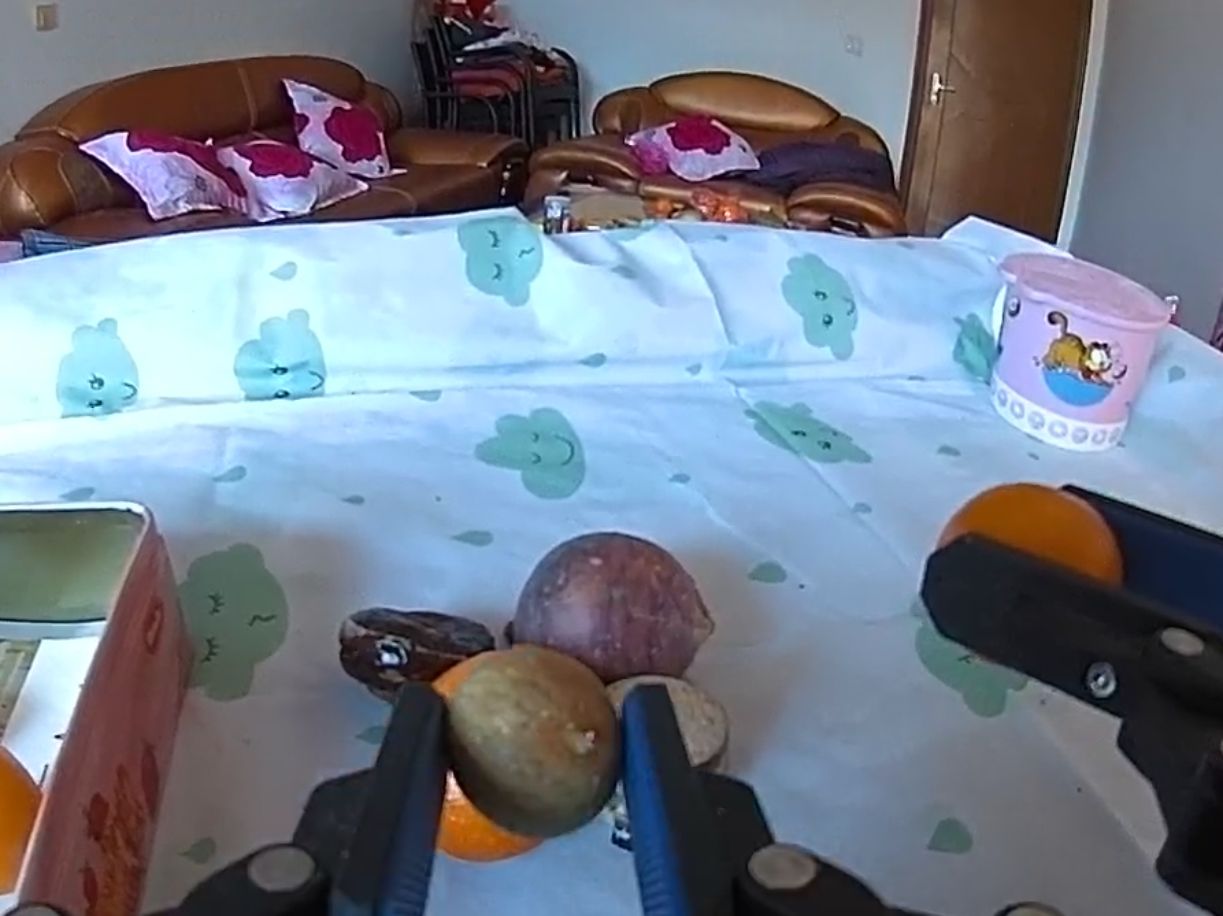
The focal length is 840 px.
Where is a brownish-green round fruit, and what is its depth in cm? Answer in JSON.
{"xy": [529, 714], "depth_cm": 10.9}
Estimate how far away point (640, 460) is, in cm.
34.0
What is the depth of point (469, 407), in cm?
37.2
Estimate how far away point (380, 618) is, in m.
0.21
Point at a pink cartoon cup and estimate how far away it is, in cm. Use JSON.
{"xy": [1077, 330], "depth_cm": 35.2}
